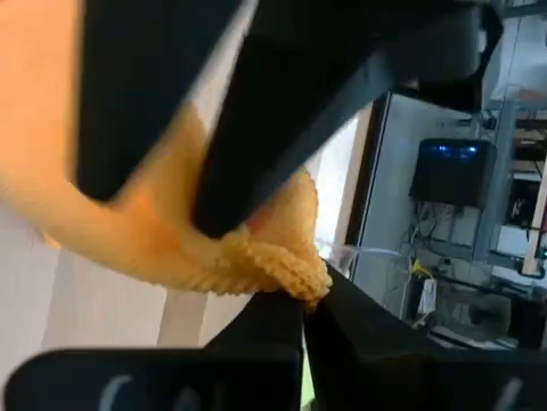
How far off is point <197, 175> from whoever took this picture? Reply in plain English.
It's roughly 92 millimetres from the lens.
How far back from the lens is point <292, 260>? Reply in plain English.
Around 90 millimetres.
I'm trying to figure out if point <486, 200> or point <515, 87> is closer to the camera. Which? Reply in plain English.
Pretty sure it's point <486, 200>.
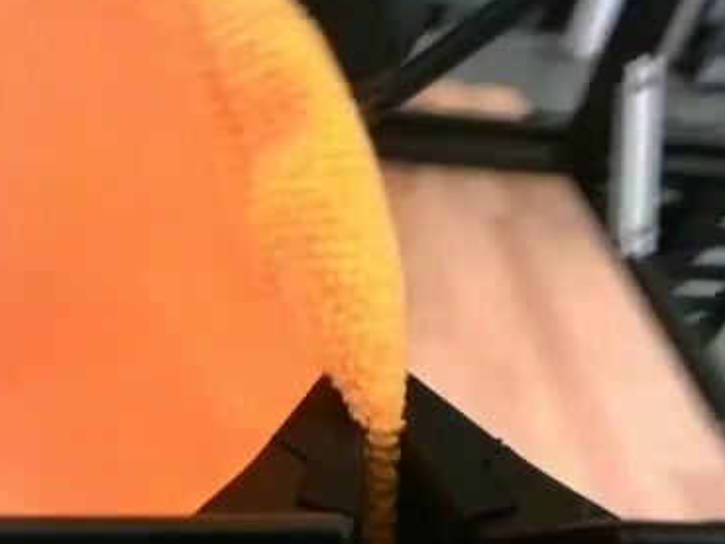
How far off is point <468, 220> from whoever took this picture? Reply in plain English.
It's roughly 517 millimetres from the lens.
How far back from the lens is point <696, 503>? Reply in plain English.
Around 343 millimetres.
I'm trying to figure out if point <600, 489> or point <362, 63> is closer to the camera. Which? Reply in plain English.
Pretty sure it's point <362, 63>.
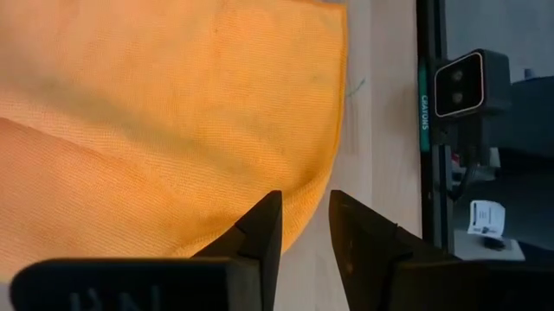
How far off is point <327, 243> from whoever took this picture? Reply in plain English.
It's roughly 221 millimetres from the lens.
How far back from the lens is point <10, 97>? Reply in plain English.
Around 177 millimetres.
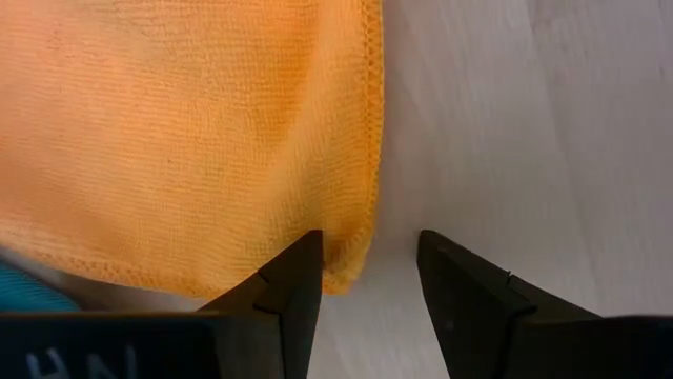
How far off is point <477, 142> from whoever took this picture? Reply in plain English.
It's roughly 98 millimetres from the lens.
How far back from the lens is point <390, 36>? Reply in plain English.
Around 98 millimetres.
